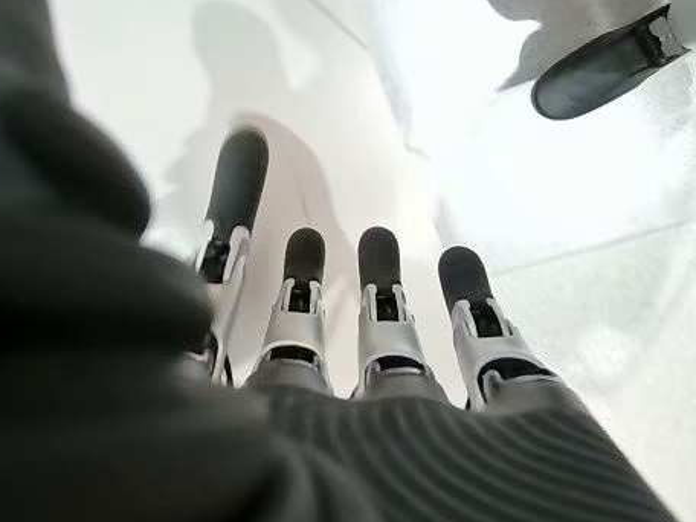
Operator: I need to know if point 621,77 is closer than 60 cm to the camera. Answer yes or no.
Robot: yes
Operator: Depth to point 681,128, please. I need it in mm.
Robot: around 466 mm
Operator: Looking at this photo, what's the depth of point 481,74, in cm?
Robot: around 49.3 cm
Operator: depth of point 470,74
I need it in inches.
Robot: around 19.5 in
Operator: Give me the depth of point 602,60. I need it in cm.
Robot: around 43.5 cm
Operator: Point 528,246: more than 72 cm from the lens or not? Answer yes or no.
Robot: no
